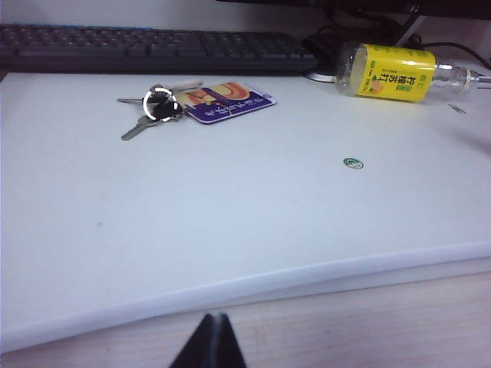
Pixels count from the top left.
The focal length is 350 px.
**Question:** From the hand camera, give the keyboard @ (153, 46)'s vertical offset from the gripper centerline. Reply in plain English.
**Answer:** Shift 2.0 centimetres up to line up.

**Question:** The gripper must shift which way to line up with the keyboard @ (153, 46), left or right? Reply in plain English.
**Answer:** Left, judging by the image.

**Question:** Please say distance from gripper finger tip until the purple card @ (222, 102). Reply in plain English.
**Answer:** That's about 31.1 centimetres.

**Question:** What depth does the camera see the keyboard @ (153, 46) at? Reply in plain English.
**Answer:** It's about 43.3 centimetres away.

